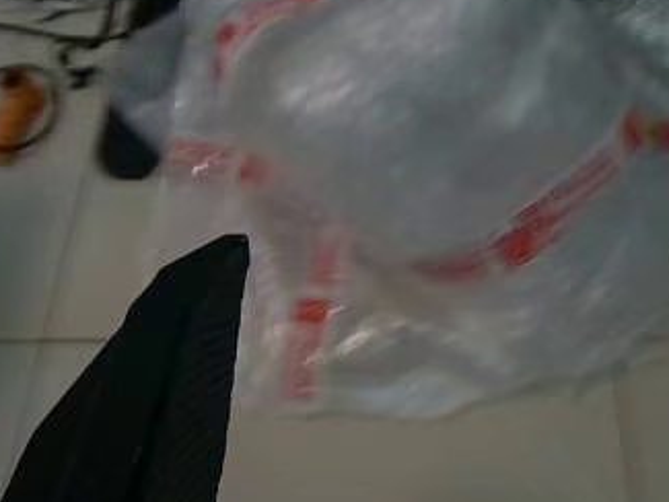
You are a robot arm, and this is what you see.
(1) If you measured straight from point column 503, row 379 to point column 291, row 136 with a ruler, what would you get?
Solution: ~301 millimeters.
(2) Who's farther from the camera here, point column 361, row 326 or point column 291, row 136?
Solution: Point column 361, row 326.
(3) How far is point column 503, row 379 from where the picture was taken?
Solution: ~754 millimeters.
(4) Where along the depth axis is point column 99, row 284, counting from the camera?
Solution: ~888 millimeters.
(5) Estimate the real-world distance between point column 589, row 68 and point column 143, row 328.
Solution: ~608 millimeters.
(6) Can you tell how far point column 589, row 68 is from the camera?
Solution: ~636 millimeters.
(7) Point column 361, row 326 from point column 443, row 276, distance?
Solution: ~104 millimeters.
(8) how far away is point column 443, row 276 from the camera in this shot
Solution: ~714 millimeters.
